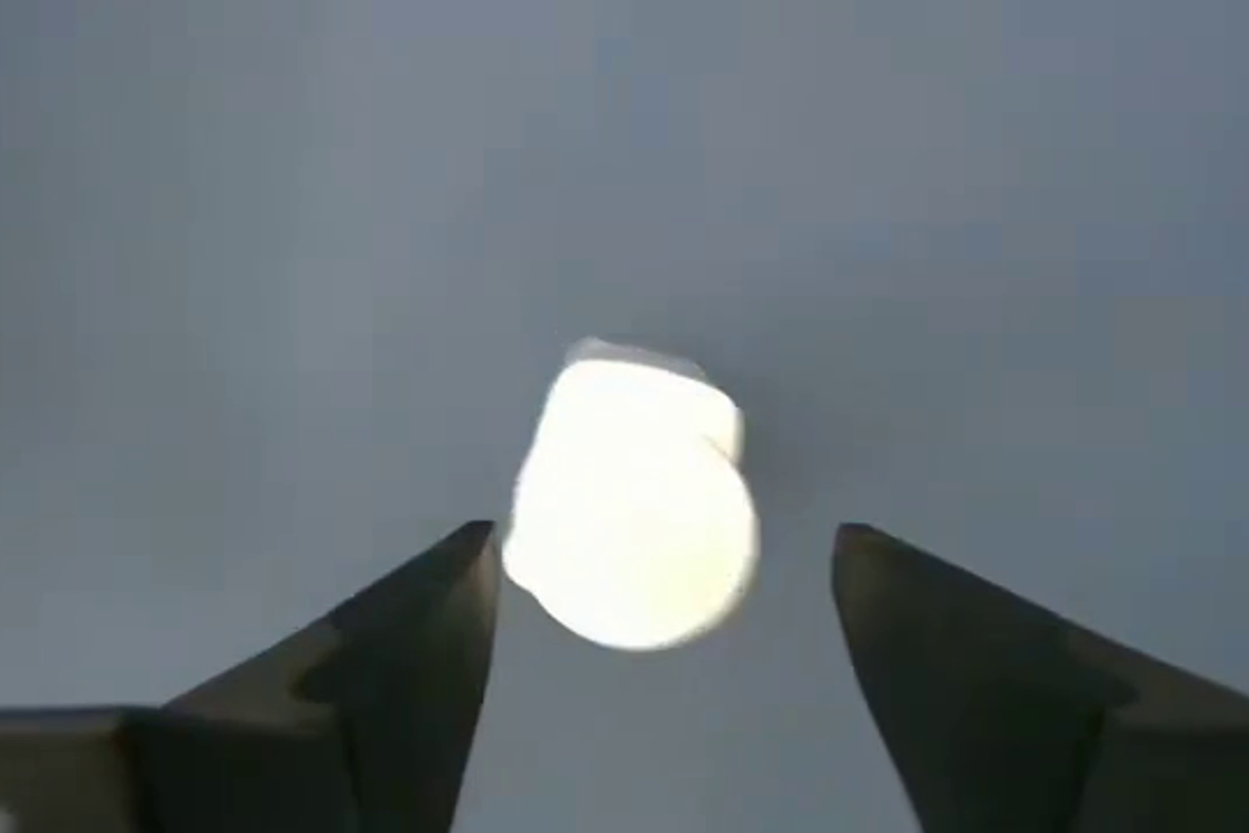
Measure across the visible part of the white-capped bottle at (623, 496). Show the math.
Real size ≈ 4.0 cm
Edge pixels: (520, 471), (756, 530)
Apparent size = √((756 − 520)² + (530 − 471)²) = 243 px
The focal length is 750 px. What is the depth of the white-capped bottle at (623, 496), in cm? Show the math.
Depth = focal length × real size ÷ apparent size = 750 × 4.0 ÷ 243 = 12.3 cm
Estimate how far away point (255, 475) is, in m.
0.20
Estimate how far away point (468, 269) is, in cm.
19.6
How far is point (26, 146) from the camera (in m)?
0.19
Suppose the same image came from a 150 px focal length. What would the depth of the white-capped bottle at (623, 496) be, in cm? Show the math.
Depth = focal length × real size ÷ apparent size = 150 × 4.0 ÷ 243 = 2.5 cm
